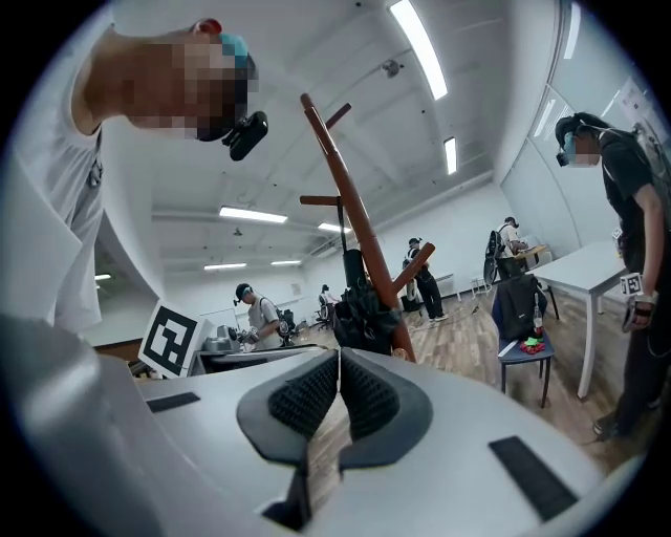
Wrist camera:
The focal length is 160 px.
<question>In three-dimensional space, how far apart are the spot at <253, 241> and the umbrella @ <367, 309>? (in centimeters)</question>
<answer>551.8</answer>
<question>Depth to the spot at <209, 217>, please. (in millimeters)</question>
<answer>3038</answer>
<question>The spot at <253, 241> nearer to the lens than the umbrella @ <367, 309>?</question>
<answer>no</answer>
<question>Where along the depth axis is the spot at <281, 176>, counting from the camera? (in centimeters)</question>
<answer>300.0</answer>
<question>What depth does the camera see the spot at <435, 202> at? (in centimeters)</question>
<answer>412.7</answer>
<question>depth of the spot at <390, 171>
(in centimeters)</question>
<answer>388.1</answer>
